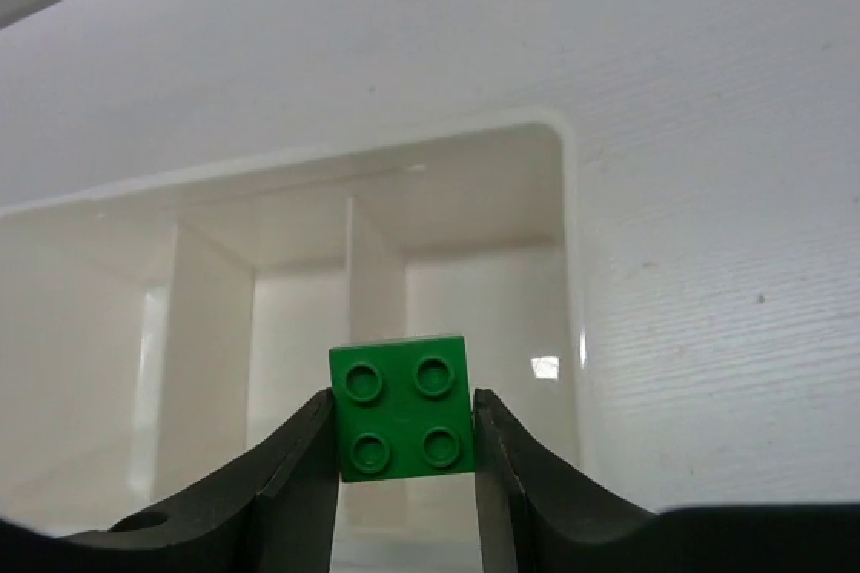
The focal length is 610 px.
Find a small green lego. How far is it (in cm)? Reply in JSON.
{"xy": [400, 398], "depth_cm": 13.7}
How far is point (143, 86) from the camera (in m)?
0.389
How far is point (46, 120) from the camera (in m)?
0.413
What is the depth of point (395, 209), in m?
0.255
